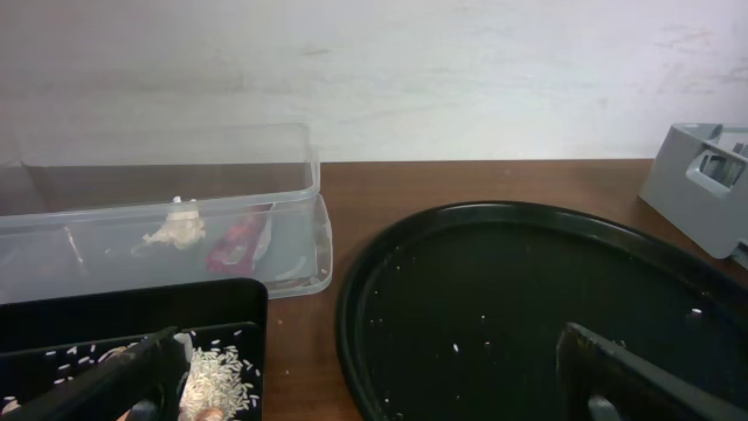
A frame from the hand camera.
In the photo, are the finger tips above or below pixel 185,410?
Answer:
above
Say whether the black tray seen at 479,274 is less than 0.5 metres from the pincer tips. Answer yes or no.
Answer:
yes
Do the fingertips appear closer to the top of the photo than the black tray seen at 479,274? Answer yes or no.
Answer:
no
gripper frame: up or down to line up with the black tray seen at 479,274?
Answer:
down
